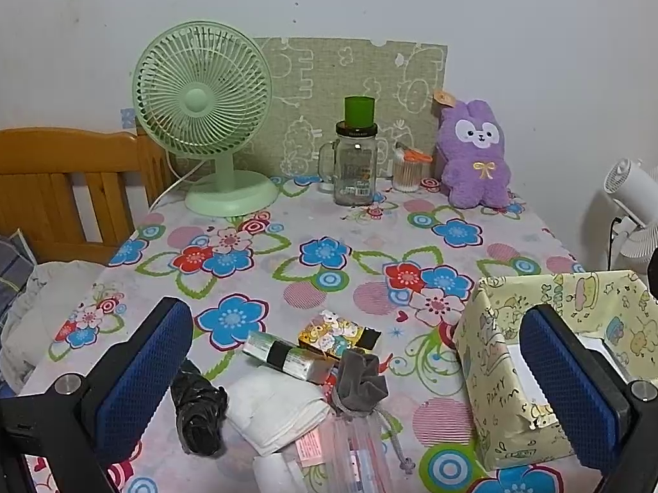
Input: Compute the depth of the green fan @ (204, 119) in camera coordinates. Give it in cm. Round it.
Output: 54
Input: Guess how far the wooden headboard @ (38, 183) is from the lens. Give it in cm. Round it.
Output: 74
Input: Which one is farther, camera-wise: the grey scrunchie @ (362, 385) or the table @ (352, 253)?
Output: table
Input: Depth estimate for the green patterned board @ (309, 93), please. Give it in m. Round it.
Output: 0.76
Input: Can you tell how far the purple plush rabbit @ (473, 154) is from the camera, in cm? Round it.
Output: 71
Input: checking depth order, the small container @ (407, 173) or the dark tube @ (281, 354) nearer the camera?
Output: dark tube
